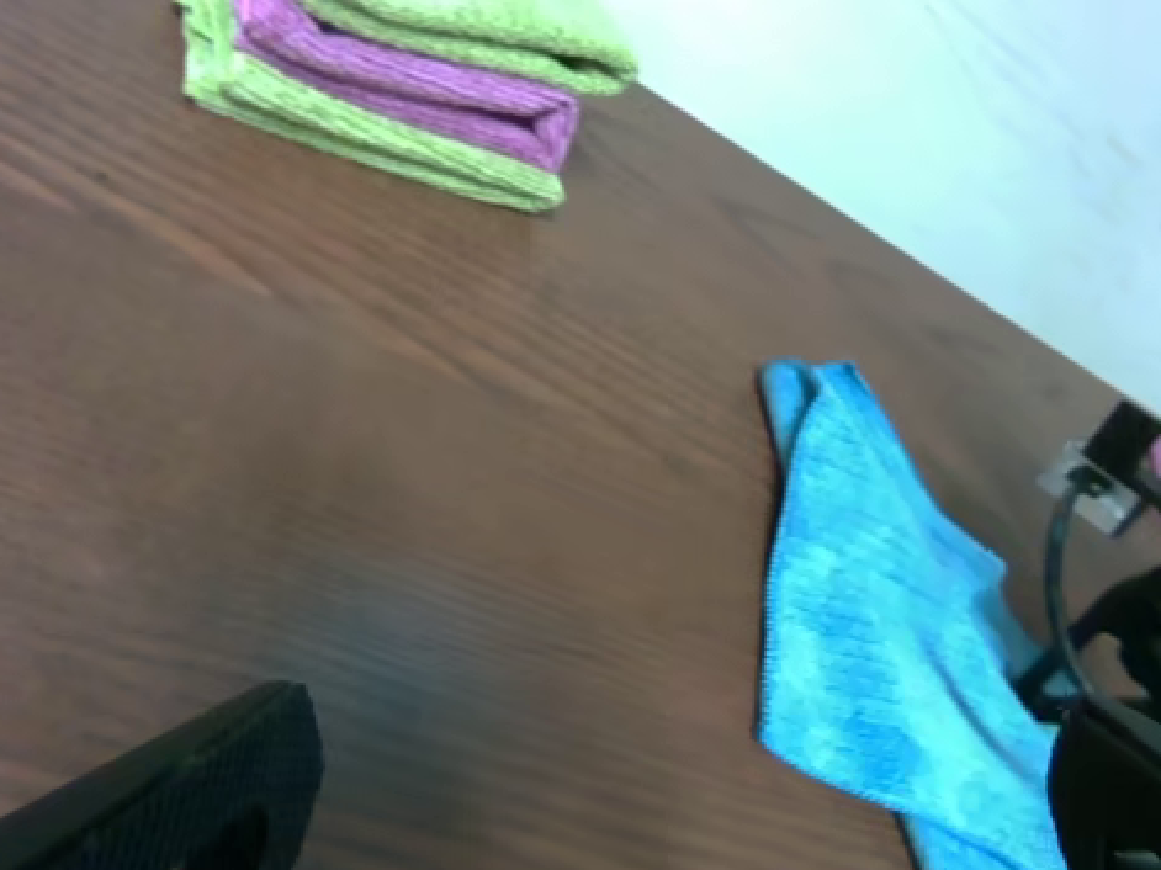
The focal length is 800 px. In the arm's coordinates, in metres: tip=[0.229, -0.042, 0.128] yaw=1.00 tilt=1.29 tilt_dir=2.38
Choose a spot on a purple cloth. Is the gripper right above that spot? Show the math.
Purple cloth: pixel (489, 109)
Going straight down, the gripper lands: below the image
Offset right in the image ≈ -0.039 m
Offset up in the image ≈ 0.302 m
Image right, in the arm's axes = (cos(yaw), sin(yaw)) = (cos(1.00), sin(1.00)) = (0.540, 0.841)
Image up, in the arm's axes = (-sin(yaw), cos(yaw)) = (-0.841, 0.540)
Move = offset right × image right + offset up × image up = -0.039 × (0.540, 0.841) + 0.302 × (-0.841, 0.540) = (-0.275, 0.130) m
Target = tip + move = (0.229, -0.042) + (-0.275, 0.130) = (-0.046, 0.088) m
Distance to move = √((-0.275)² + 0.130²) = 0.304 m
Lined up (within 0.02 m)? 0.304 ≥ 0.02, so no
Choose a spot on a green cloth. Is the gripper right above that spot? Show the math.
Green cloth: pixel (237, 87)
Going straight down, the gripper lands: below the image
Offset right in the image ≈ -0.123 m
Offset up in the image ≈ 0.260 m
Image right, in the arm's axes = (cos(yaw), sin(yaw)) = (cos(1.00), sin(1.00)) = (0.540, 0.841)
Image up, in the arm's axes = (-sin(yaw), cos(yaw)) = (-0.841, 0.540)
Move = offset right × image right + offset up × image up = -0.123 × (0.540, 0.841) + 0.260 × (-0.841, 0.540) = (-0.285, 0.037) m
Target = tip + move = (0.229, -0.042) + (-0.285, 0.037) = (-0.056, -0.005) m
Distance to move = √((-0.285)² + 0.037²) = 0.287 m
Lined up (within 0.02 m)? 0.287 ≥ 0.02, so no
